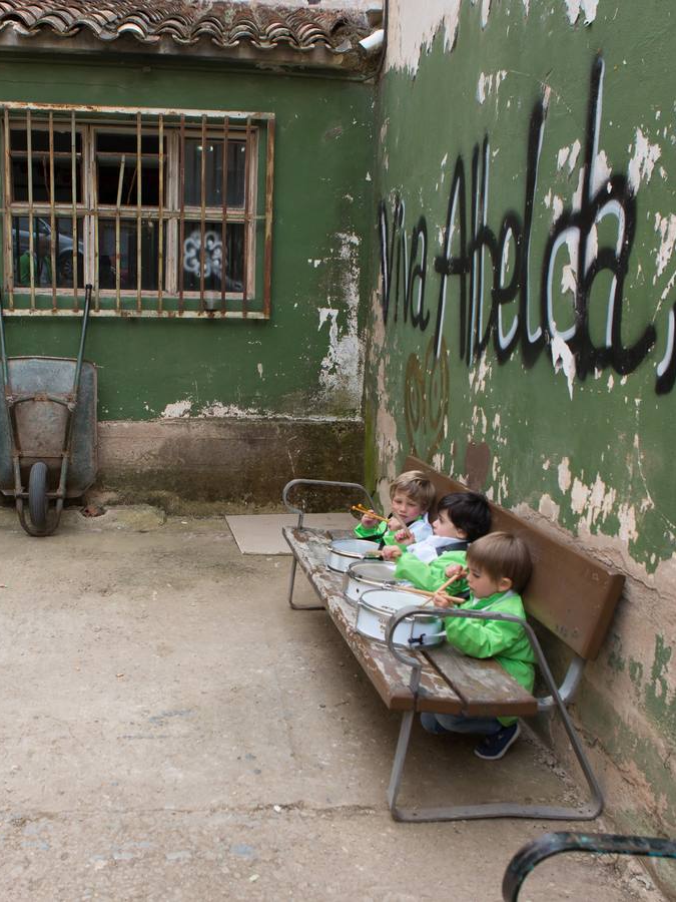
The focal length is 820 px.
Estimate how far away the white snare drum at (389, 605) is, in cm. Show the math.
Edge pixels: (356, 614), (442, 621)
Physical size: about 30.0 cm
Apparent size = sqrt((442 - 356)^2 + (621 - 614)^2) = 86 px
Distance from the camera = focal length * physical size / apparent size = 820 * 30.0 / 86 = 286.0 cm
